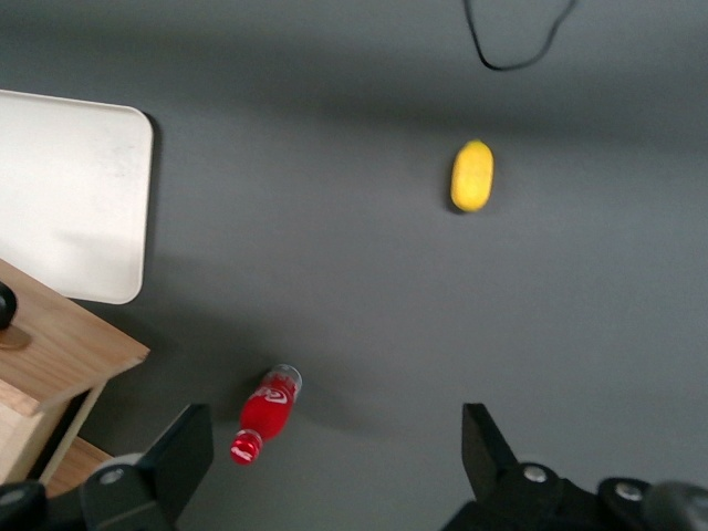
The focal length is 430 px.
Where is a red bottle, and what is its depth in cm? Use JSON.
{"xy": [266, 410], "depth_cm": 47.9}
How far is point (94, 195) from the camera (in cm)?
58.4
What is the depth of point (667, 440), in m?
0.612
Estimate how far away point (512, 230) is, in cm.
58.1
